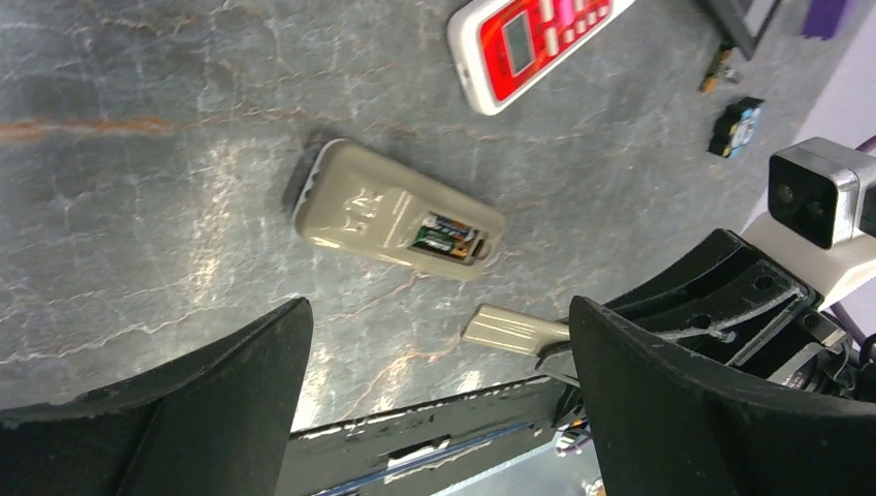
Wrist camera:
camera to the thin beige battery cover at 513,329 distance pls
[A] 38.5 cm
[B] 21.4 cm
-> B
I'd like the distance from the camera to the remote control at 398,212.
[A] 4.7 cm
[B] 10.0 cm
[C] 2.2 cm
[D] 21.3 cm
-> D
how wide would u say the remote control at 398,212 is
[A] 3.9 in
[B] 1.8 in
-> B
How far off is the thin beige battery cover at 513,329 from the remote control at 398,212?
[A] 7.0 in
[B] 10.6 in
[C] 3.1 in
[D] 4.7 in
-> C
